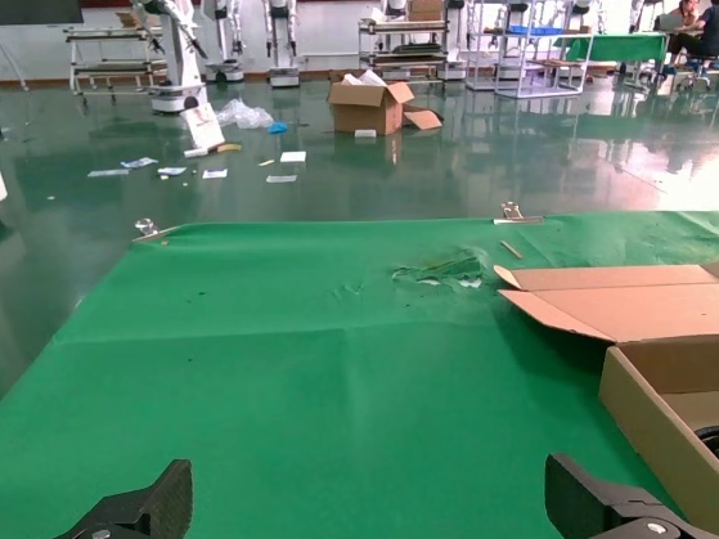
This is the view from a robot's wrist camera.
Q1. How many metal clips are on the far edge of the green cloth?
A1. Two

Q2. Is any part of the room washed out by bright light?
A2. Yes, the shiny floor at the right

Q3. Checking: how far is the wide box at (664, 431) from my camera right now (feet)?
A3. 1.2ft

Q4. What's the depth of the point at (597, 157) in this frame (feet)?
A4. 11.3ft

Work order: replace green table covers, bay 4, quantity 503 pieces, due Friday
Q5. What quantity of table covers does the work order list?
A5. 503 pieces

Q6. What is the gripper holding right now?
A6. Nothing, it's empty

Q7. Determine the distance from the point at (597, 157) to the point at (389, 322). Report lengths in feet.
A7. 11.1ft

